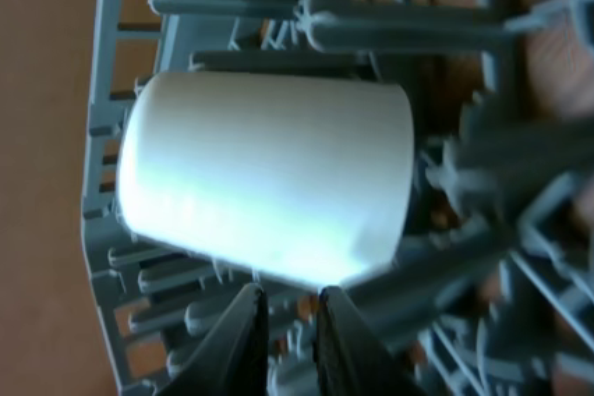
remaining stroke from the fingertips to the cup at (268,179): 4.7 cm
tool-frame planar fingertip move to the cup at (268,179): left: 0.7 cm and up: 0.5 cm
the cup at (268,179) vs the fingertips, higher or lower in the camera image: higher
